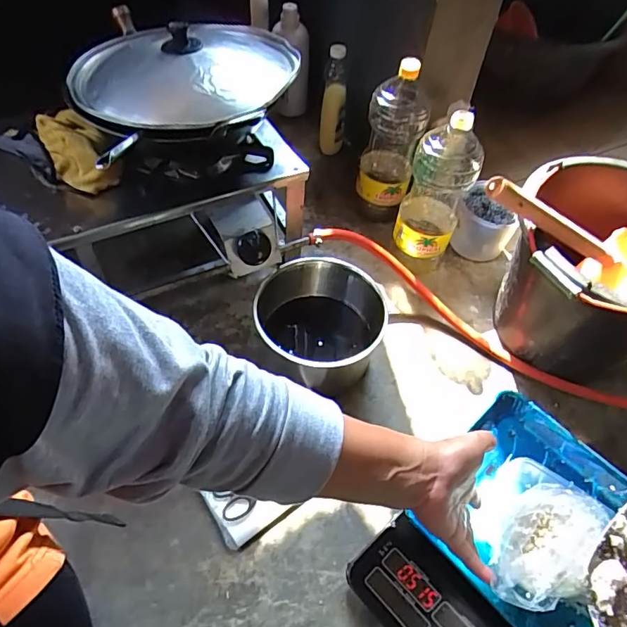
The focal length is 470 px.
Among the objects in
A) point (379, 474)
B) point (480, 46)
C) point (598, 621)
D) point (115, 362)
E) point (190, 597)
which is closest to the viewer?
point (115, 362)

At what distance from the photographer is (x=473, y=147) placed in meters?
0.72

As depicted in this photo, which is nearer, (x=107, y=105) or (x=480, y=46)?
(x=107, y=105)

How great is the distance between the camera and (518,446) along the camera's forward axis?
2.013 ft

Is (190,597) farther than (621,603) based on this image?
Yes

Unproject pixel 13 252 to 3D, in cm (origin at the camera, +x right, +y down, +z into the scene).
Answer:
(-11.6, -2.3, 18.6)

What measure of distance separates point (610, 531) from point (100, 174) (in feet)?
2.40

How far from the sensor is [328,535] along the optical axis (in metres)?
0.63

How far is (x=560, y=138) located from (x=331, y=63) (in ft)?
2.76

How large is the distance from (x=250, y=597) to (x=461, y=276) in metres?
0.66

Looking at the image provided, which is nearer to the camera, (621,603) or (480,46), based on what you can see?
(621,603)

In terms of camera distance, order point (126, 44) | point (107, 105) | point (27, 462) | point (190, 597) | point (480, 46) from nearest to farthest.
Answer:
1. point (27, 462)
2. point (190, 597)
3. point (107, 105)
4. point (126, 44)
5. point (480, 46)

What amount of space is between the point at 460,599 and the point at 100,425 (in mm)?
473

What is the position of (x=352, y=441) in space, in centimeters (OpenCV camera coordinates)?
(3.0, 10.1, 37.0)

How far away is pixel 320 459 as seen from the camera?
0.34m

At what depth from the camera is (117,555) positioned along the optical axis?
594 mm

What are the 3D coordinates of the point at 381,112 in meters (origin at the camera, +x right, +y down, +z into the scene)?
(0.116, -0.342, 0.815)

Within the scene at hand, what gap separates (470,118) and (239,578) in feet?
2.28

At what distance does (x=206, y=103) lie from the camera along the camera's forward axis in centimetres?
62.1

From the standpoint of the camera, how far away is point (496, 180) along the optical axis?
56.5cm

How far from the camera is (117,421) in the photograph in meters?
0.25

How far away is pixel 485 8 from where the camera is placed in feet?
2.41

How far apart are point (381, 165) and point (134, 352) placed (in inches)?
30.48
